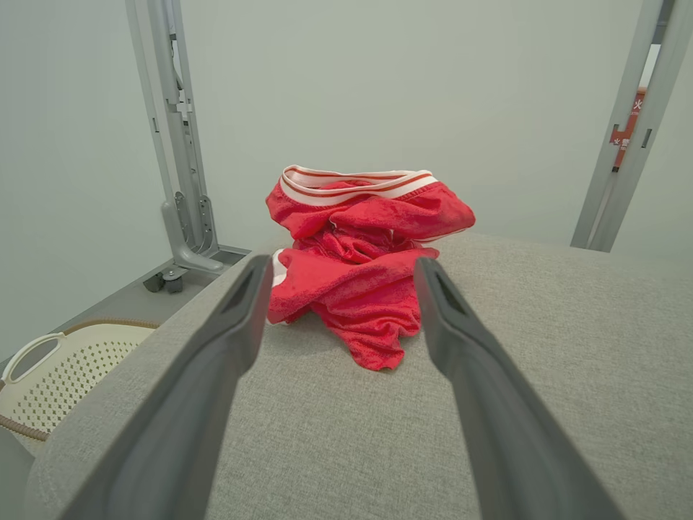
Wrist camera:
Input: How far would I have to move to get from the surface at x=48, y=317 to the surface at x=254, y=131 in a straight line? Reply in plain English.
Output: A string stretched from the surface at x=48, y=317 to the surface at x=254, y=131 would measure 63.7 cm.
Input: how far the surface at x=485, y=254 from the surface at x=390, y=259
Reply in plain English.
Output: The straight-line distance between the surface at x=485, y=254 and the surface at x=390, y=259 is 20.8 cm.
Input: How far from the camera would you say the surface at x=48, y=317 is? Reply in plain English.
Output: The surface at x=48, y=317 sits 72.7 cm from the camera.
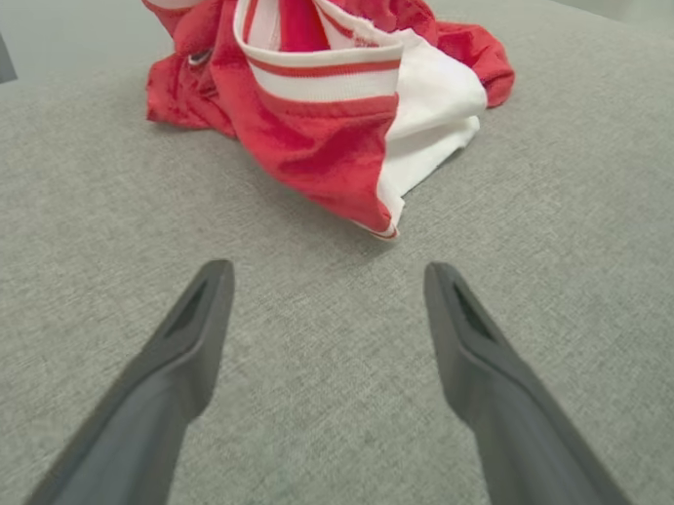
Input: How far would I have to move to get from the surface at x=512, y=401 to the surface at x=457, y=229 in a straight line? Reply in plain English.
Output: A string stretched from the surface at x=512, y=401 to the surface at x=457, y=229 would measure 14.3 cm.
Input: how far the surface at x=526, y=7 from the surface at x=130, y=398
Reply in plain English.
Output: The straight-line distance between the surface at x=526, y=7 and the surface at x=130, y=398 is 53.5 cm.
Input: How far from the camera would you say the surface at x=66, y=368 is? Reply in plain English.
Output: The surface at x=66, y=368 sits 14.6 cm from the camera.
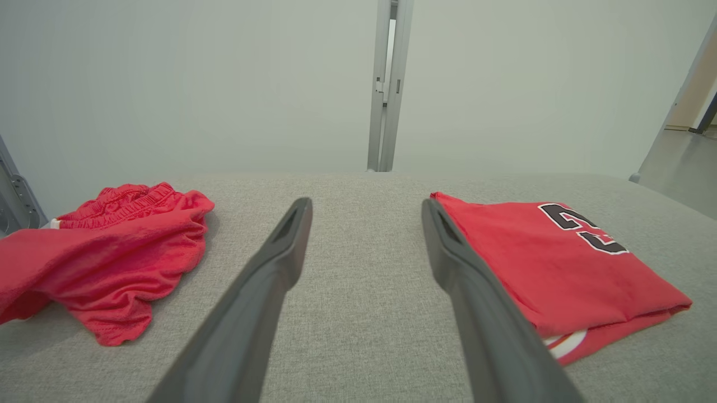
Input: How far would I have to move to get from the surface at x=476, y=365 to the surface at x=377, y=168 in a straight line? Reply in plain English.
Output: A string stretched from the surface at x=476, y=365 to the surface at x=377, y=168 would measure 78.2 cm.
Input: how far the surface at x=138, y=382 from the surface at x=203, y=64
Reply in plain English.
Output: The straight-line distance between the surface at x=138, y=382 and the surface at x=203, y=64 is 67.8 cm.
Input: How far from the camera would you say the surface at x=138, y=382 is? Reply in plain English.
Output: The surface at x=138, y=382 sits 18.0 cm from the camera.
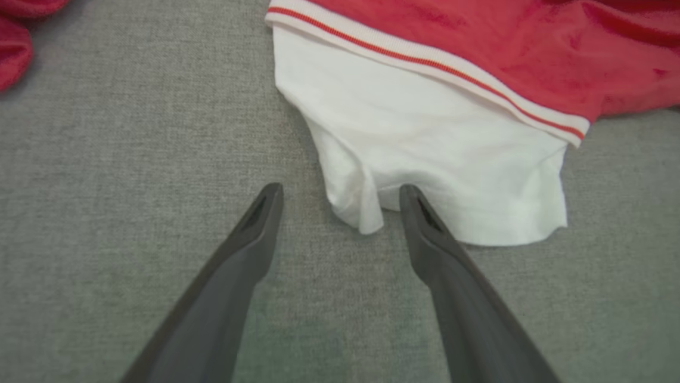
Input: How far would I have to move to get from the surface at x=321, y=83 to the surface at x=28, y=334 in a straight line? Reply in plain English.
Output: A string stretched from the surface at x=321, y=83 to the surface at x=28, y=334 would measure 13.8 cm.
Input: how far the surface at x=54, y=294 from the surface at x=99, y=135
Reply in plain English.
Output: The straight-line distance between the surface at x=54, y=294 and the surface at x=99, y=135 is 5.7 cm.
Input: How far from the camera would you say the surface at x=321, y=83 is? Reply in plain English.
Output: The surface at x=321, y=83 sits 12.9 cm from the camera.
